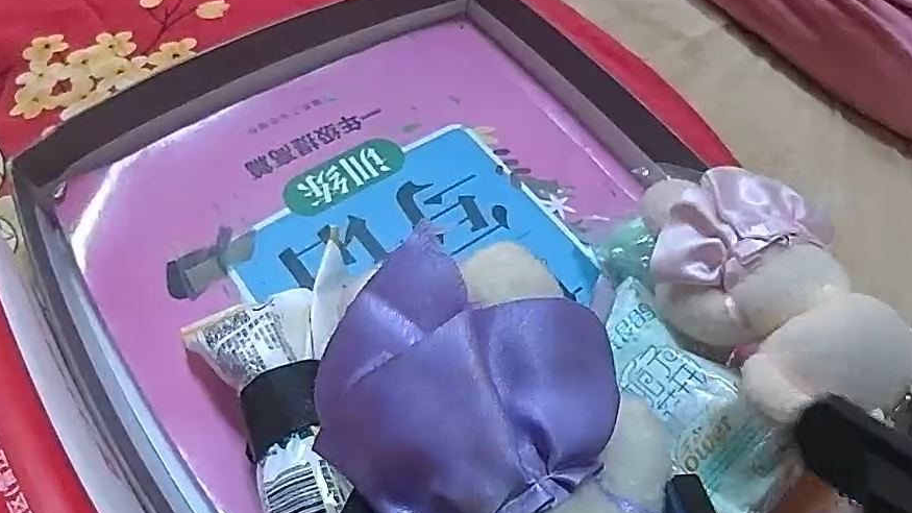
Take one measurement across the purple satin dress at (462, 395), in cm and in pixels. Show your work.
Physical size ≈ 4.7 cm
Endpoints: (351, 303), (575, 489)
Apparent size = √((575 - 351)² + (489 - 303)²) = 291 px
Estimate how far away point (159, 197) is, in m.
0.20
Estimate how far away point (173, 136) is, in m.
0.21
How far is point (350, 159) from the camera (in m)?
0.24
